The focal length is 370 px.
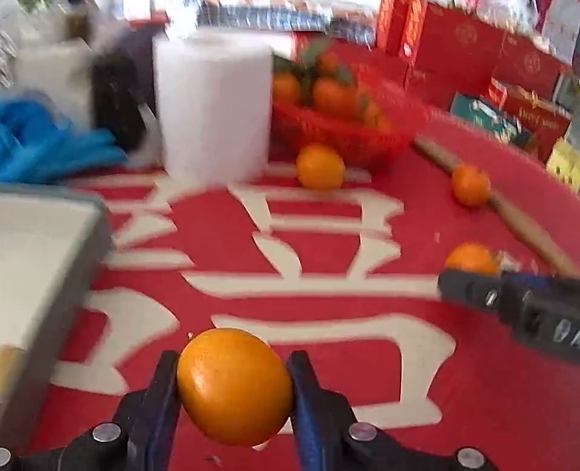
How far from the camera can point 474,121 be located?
3.975ft

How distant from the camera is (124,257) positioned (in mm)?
201

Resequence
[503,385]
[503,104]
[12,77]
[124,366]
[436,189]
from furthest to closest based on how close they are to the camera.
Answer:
[503,104] > [436,189] > [12,77] > [503,385] > [124,366]

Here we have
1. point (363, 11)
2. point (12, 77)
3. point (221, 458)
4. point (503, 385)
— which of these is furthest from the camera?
point (363, 11)

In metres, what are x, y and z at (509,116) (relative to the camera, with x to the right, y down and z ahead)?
(0.876, -0.475, 1.222)

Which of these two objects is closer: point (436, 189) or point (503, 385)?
point (503, 385)

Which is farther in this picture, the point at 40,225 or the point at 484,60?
the point at 484,60

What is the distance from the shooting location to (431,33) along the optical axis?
47.80 inches

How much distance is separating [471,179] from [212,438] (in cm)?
28.7

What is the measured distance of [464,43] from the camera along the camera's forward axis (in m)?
1.239

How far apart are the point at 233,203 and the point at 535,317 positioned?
197 millimetres

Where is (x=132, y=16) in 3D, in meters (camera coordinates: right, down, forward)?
(-0.684, -1.050, 1.405)

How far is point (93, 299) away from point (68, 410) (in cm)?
6.4

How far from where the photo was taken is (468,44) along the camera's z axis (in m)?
1.242

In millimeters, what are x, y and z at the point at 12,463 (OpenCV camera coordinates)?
(-57, 48, 51)

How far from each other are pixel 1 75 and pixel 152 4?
1.611m

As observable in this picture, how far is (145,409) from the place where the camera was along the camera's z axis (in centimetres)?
7.9

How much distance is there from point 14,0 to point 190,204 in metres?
0.233

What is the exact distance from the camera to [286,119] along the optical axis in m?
0.271

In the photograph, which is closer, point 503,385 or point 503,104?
point 503,385

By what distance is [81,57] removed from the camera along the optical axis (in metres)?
0.221

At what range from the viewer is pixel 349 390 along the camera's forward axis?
0.537 feet

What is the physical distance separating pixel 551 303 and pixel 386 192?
190 millimetres
